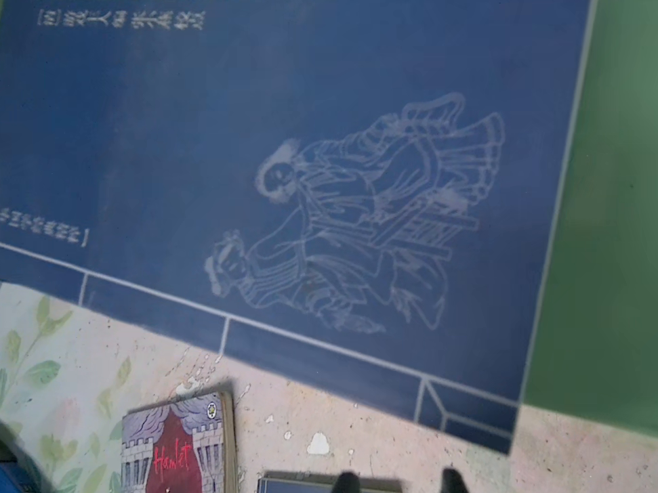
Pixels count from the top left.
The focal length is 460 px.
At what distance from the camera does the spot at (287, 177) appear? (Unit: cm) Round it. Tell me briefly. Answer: Maybe 11 cm.
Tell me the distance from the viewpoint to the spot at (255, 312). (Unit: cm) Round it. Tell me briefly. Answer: Somewhere near 11 cm.
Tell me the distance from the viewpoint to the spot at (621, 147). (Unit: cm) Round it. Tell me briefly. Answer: 11 cm, roughly.
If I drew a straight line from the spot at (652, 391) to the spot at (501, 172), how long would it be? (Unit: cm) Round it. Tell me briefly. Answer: Just about 6 cm.
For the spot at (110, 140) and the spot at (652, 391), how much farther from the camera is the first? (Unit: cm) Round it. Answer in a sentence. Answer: I'd say 5 cm.
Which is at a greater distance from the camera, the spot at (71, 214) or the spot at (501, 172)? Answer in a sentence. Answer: The spot at (71, 214) is further away.
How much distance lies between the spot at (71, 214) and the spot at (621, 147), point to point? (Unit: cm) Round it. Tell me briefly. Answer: About 16 cm, straight-line.
